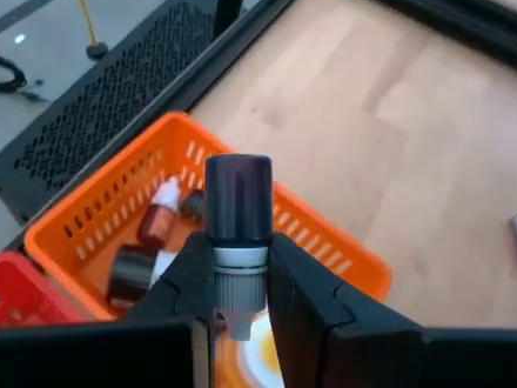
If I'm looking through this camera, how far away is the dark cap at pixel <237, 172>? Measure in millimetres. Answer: 96 mm
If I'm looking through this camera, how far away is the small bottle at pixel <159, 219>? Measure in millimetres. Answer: 229 mm
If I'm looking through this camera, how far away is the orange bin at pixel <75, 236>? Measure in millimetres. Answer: 206 mm
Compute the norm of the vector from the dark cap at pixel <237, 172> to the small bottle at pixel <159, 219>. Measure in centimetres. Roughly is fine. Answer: 14 cm
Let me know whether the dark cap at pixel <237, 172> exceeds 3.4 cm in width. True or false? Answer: False
